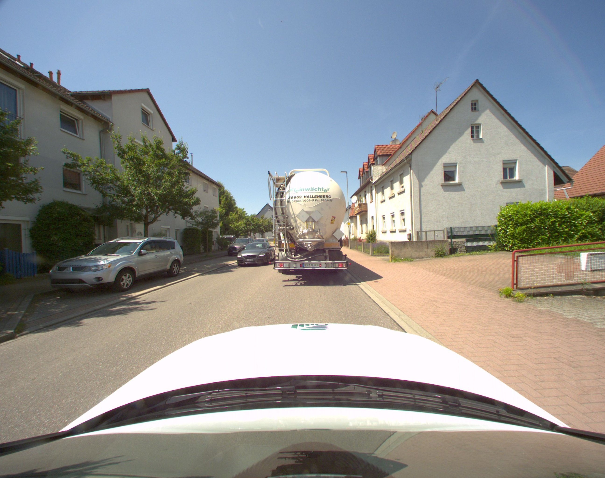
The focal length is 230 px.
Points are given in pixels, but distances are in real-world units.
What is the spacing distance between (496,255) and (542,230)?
88.2 inches

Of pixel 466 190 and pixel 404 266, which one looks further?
pixel 466 190

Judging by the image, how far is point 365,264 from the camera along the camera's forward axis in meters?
11.6

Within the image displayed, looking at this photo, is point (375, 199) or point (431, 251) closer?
point (431, 251)

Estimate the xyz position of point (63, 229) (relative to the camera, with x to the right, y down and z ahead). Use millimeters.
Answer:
(-10478, -332, 9763)

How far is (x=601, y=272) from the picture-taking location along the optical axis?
19.2ft

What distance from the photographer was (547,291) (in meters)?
4.72

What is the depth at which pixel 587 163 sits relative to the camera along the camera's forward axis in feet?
74.8

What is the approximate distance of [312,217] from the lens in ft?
23.1

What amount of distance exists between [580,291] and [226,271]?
11.7m

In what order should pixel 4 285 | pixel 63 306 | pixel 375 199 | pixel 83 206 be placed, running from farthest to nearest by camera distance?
pixel 375 199, pixel 83 206, pixel 4 285, pixel 63 306

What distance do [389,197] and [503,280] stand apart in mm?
14980

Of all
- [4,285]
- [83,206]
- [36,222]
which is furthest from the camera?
[83,206]

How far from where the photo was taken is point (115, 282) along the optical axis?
22.3 feet

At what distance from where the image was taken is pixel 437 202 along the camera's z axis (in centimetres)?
1547

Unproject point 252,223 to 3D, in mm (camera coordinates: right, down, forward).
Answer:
(-7574, -1923, 31641)

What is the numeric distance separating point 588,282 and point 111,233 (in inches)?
756

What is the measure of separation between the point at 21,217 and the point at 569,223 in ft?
76.6

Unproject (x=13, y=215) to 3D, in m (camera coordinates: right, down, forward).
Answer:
(-11.69, -0.86, 9.02)

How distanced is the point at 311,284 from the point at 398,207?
1373cm

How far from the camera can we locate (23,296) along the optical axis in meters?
6.10

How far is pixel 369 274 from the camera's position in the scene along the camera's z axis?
8.86 m

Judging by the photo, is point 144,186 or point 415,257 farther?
point 415,257
